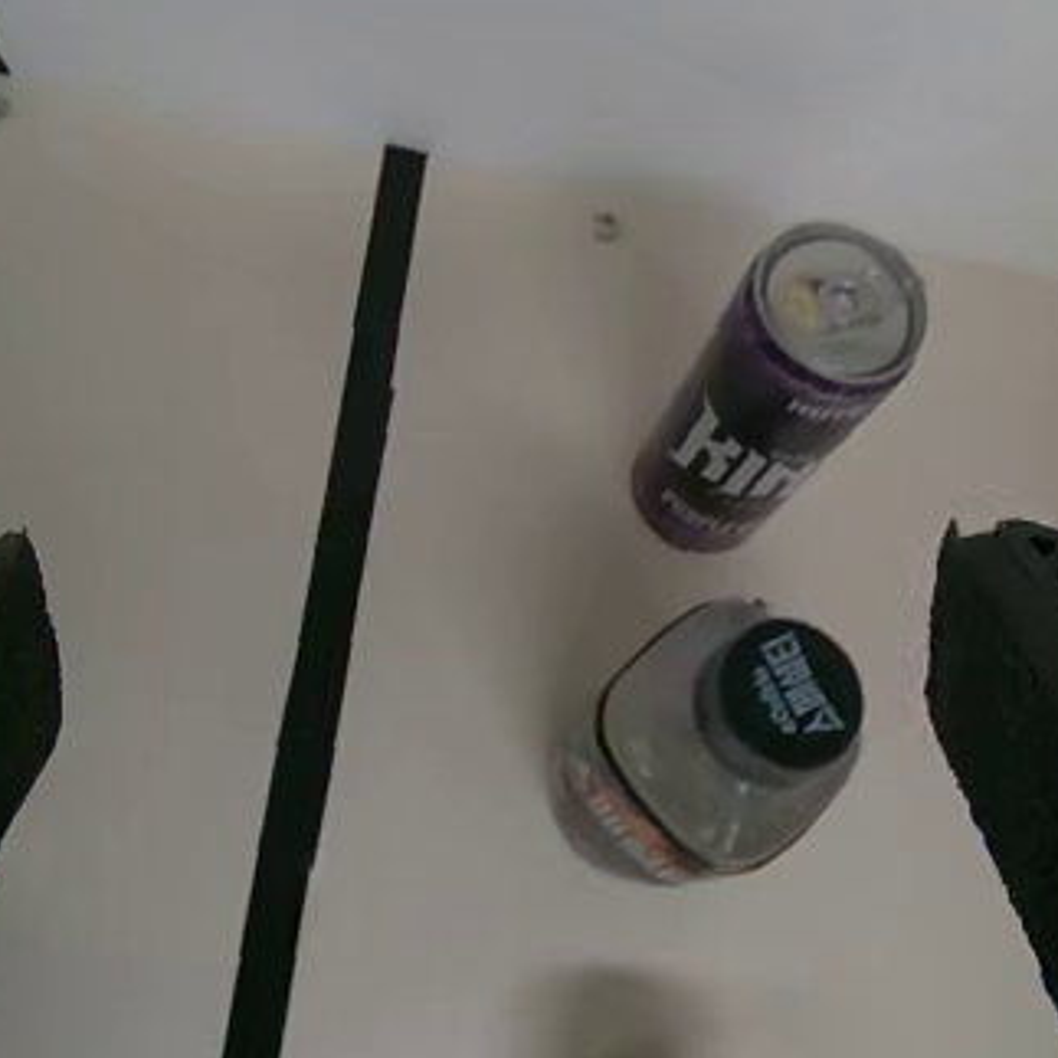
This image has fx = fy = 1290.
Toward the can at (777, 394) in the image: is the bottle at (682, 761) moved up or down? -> up
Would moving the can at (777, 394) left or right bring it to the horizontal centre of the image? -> left
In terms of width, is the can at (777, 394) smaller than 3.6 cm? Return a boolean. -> false
